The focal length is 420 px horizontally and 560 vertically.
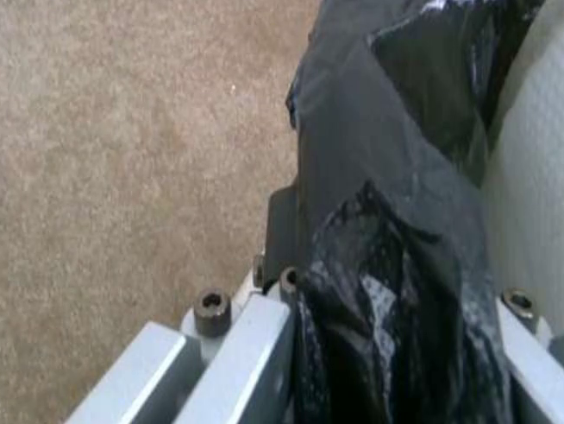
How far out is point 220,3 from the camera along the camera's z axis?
598mm

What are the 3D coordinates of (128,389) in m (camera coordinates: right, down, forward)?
(-0.026, 0.022, 0.072)

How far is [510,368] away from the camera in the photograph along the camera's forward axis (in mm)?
72

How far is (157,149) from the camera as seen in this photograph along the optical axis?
470 mm

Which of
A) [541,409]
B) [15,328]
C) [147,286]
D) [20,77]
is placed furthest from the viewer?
[20,77]

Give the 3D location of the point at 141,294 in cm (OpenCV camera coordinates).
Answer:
(-13.3, 5.8, 40.4)

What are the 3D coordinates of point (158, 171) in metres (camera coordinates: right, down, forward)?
(-0.135, -0.034, 0.461)

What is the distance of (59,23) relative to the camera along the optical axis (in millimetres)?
490

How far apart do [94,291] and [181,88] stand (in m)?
0.21

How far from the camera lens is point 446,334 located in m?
0.07

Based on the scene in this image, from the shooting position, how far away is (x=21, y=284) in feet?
1.22

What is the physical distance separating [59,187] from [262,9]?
35.3 centimetres

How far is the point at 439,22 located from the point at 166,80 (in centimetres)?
46.3

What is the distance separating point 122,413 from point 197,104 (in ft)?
1.54

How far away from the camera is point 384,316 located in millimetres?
79

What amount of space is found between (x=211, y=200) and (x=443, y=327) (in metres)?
0.41

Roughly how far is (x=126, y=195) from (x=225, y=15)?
0.26 metres

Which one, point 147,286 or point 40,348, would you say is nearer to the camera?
point 40,348

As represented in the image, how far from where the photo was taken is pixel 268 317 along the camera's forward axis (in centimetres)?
8.6

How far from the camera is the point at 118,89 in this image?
484mm

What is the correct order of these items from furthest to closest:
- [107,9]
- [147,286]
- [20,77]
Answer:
1. [107,9]
2. [20,77]
3. [147,286]

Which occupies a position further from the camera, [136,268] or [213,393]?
[136,268]
